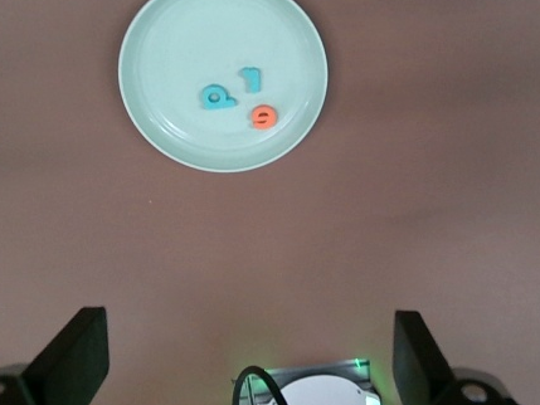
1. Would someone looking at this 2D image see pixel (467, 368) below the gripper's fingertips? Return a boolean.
true
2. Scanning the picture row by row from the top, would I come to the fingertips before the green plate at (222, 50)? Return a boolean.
false
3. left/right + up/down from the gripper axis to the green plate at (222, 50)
50 mm left; 114 mm up
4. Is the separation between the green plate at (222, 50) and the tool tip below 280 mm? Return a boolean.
false
